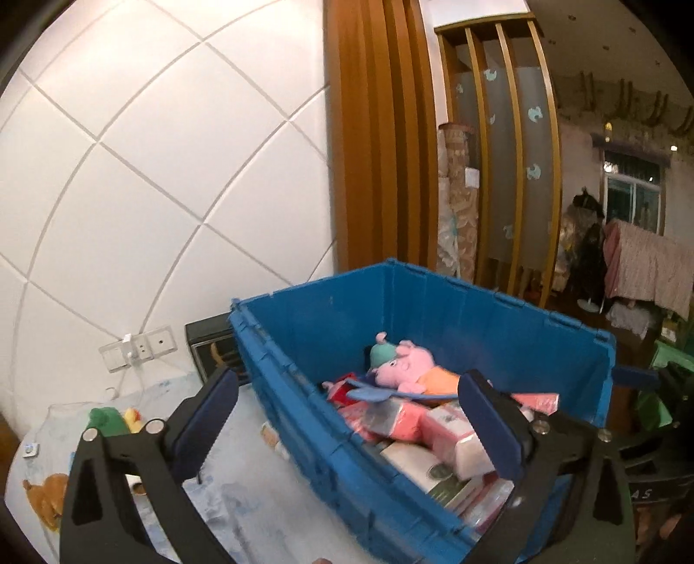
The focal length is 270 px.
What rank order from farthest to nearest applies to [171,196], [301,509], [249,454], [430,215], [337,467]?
[430,215], [171,196], [249,454], [301,509], [337,467]

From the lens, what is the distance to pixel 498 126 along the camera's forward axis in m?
1.12

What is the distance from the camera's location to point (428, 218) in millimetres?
1059

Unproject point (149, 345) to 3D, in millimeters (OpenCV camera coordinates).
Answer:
(-588, 169, 626)

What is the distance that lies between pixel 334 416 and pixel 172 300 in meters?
0.67

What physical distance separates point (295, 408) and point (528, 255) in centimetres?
140.8

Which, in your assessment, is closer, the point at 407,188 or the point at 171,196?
the point at 171,196

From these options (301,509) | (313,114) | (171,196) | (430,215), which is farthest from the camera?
(430,215)

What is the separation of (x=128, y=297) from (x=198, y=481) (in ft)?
1.74

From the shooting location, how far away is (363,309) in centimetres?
67.3

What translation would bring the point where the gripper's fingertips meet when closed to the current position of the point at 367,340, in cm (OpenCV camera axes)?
(5.7, 10.5, 57.4)

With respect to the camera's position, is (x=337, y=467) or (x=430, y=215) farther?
(x=430, y=215)

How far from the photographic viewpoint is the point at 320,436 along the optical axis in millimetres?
223

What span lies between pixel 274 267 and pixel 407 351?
527mm

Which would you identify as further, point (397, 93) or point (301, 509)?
point (397, 93)

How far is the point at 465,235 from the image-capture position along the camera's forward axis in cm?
120.3

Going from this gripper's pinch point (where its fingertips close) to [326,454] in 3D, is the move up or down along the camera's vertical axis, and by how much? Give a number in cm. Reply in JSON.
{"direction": "down", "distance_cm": 11.3}

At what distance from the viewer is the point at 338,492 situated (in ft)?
0.71

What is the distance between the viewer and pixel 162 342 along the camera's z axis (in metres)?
0.65

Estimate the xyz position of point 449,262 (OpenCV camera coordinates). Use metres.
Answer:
(0.478, -0.121, 1.168)

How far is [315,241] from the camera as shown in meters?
0.94

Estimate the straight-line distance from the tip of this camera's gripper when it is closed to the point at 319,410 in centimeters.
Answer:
13.9

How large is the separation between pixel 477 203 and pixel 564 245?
9.243 ft

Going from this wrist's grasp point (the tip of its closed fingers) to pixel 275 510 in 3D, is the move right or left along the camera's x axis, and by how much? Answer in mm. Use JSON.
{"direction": "left", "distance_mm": 129}

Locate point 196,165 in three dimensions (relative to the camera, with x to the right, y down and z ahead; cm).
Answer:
(-43.4, -35.7, 62.5)

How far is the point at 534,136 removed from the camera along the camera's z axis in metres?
0.97

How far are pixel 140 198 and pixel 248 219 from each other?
349mm
